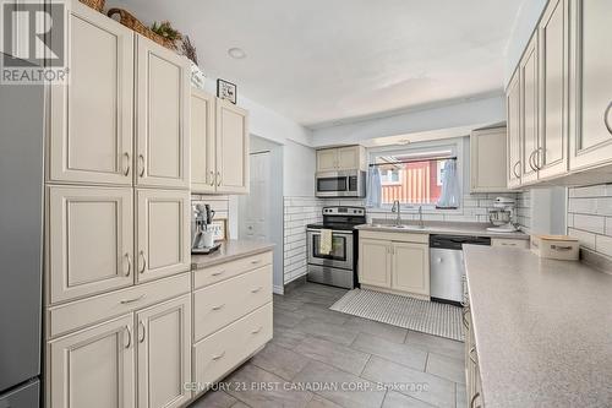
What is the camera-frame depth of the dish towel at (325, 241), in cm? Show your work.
Edge pixels: (325, 228), (325, 255)
Actual span parallel to the image plane ≈ 39.5 cm
Span in the image = 255 - 228 = 27 px
Focal length ≈ 260 px
Depth = focal length × actual span / span in the image = 260 × 39.5 / 27 = 380.4 cm
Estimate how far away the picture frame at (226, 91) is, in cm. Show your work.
Edge pixels: (217, 78), (236, 104)
Actual span parallel to the image plane ≈ 27.6 cm
Span in the image = √((236 - 217)² + (104 - 78)²) = 32 px
Depth = focal length × actual span / span in the image = 260 × 27.6 / 32 = 224.2 cm
